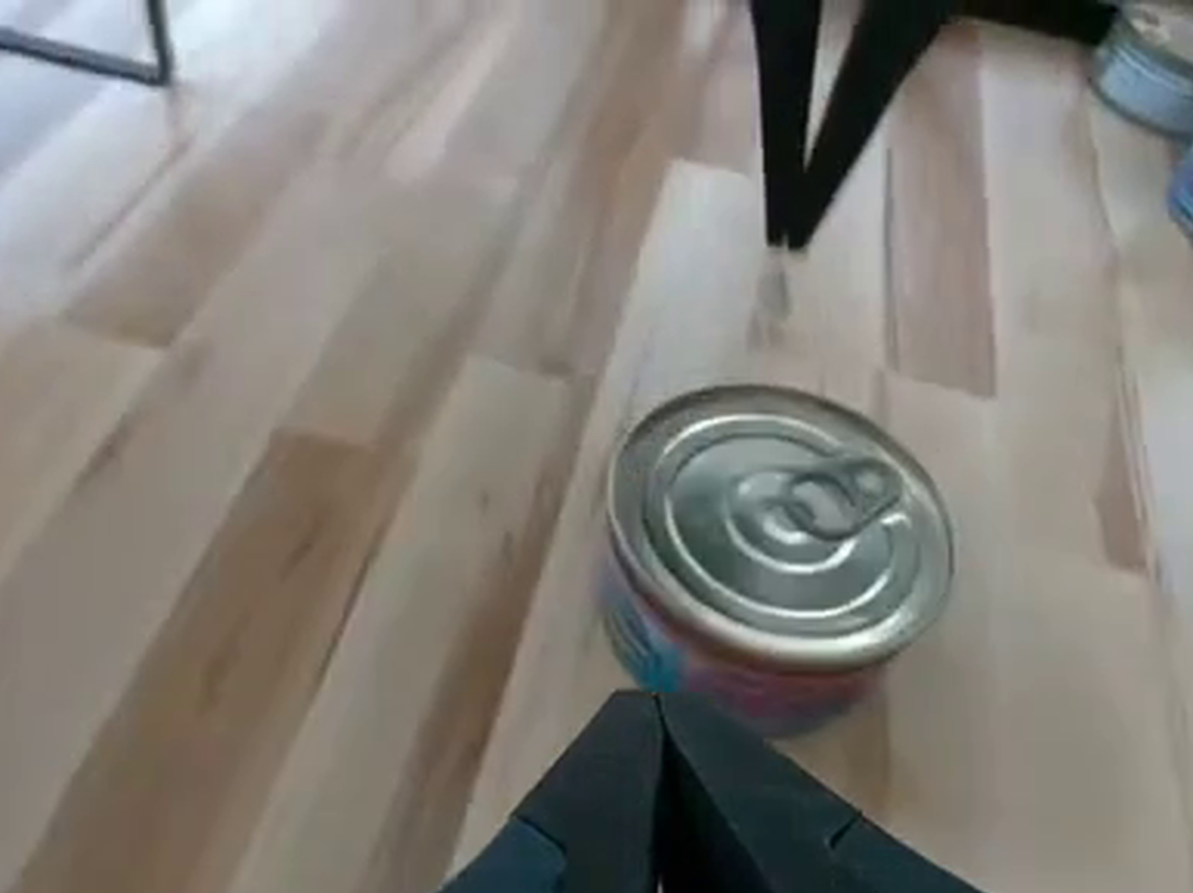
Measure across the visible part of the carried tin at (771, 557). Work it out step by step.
True size ≈ 8.0 cm
Edge pixels: (609, 494), (931, 621)
Size in the image = √((931 − 609)² + (621 − 494)²) = 346 px
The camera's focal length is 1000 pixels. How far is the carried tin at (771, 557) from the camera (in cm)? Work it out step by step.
Depth = focal length × true size / size in the image = 1000 × 8.0 / 346 = 23.1 cm
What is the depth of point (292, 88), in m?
0.41
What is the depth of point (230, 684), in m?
0.25
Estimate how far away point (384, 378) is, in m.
0.32
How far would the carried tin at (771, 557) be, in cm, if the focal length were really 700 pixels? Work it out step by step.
Depth = focal length × true size / size in the image = 700 × 8.0 / 346 = 16.2 cm
